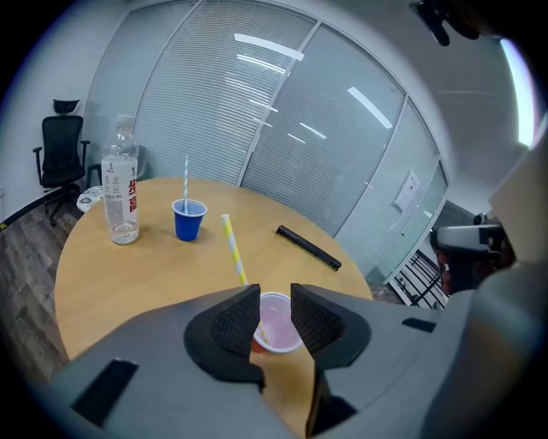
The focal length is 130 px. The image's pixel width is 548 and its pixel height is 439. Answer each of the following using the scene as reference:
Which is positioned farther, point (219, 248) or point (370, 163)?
point (370, 163)

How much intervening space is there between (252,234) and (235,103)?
94.5 centimetres

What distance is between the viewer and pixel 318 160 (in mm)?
943

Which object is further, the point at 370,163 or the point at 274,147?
the point at 370,163

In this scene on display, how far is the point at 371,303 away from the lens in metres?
0.055

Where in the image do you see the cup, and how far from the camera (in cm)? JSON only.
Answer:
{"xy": [276, 323], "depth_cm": 14.2}

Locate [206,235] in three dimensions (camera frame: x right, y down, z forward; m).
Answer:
(-0.174, 0.039, 0.315)

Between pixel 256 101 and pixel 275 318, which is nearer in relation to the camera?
pixel 275 318

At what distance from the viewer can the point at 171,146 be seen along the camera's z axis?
0.778 m

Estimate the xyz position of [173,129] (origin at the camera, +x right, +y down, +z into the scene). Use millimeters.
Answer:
(-769, -699, 724)

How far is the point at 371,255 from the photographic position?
1529mm

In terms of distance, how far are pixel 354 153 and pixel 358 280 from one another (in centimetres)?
101.5

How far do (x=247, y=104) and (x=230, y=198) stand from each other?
72.7 cm

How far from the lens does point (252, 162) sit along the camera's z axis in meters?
0.915

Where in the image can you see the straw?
[233,249]

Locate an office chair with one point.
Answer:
(62,164)

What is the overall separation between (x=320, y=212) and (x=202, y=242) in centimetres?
106.4

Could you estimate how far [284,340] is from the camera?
0.425 ft

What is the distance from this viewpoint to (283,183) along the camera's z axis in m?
1.006

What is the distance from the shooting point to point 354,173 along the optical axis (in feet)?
3.306
